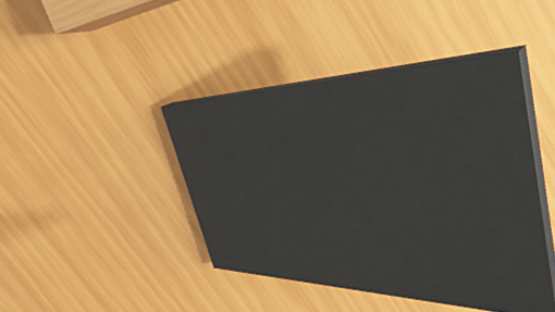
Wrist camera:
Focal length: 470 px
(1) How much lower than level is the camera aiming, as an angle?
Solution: about 71 degrees
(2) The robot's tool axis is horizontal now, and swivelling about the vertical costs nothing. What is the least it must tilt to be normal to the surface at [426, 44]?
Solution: about 90 degrees
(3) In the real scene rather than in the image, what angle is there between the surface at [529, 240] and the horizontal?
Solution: about 30 degrees
